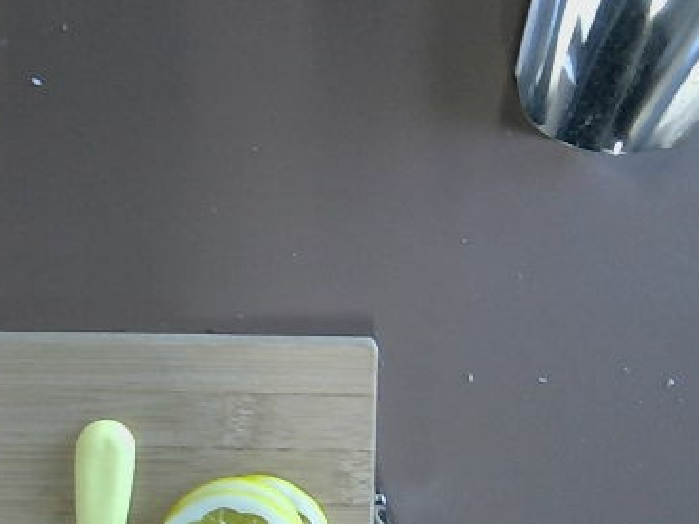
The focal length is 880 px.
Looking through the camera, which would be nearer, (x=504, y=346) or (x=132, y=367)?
(x=132, y=367)

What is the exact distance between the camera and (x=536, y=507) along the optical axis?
364 millimetres

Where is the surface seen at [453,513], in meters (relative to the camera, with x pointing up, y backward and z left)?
(-0.104, -0.362, -0.043)

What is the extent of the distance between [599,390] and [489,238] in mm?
78

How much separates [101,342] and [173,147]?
8.1 cm

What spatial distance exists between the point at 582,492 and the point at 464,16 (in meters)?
0.198

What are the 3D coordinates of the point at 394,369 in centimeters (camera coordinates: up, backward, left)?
(-4.4, -35.5, -1.8)

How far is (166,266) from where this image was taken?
0.346 meters

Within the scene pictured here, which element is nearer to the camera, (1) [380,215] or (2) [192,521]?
(2) [192,521]

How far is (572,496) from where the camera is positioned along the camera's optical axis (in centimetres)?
36.4

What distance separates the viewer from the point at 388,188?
13.73 inches

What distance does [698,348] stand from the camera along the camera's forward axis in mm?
362

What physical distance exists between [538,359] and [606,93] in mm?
106

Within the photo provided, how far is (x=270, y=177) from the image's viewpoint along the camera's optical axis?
1.133 ft

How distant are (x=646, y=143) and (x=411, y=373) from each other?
0.125 m

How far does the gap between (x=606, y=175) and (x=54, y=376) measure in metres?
0.230

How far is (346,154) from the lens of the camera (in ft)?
1.137

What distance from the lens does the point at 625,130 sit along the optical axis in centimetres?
33.6

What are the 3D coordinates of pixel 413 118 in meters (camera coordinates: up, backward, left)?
(0.056, -0.347, -0.025)

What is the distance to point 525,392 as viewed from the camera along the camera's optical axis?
35.9 cm

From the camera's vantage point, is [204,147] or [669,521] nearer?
[204,147]
